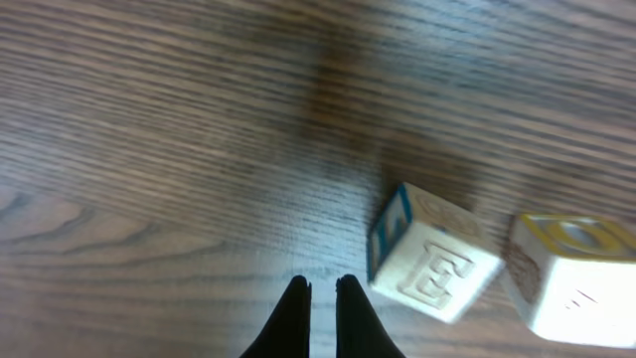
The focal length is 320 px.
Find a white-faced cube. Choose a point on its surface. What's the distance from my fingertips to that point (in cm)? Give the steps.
Where the fingertips would meet: at (316, 293), depth ≈ 9.5 cm
White-faced cube: at (435, 262), depth ≈ 9.6 cm
Forward = object depth - fingertip depth = 9.6 - 9.5 = 0.1 cm
Right of the fingertips ≈ 3.6 cm
Down from the fingertips ≈ -0.9 cm
Total distance = √(forward² + right² + down²) = √(0.1² + 3.6² + (-0.9)²) = 3.7 cm
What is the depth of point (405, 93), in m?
0.108
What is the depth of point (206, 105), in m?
0.118
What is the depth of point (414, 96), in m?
0.108
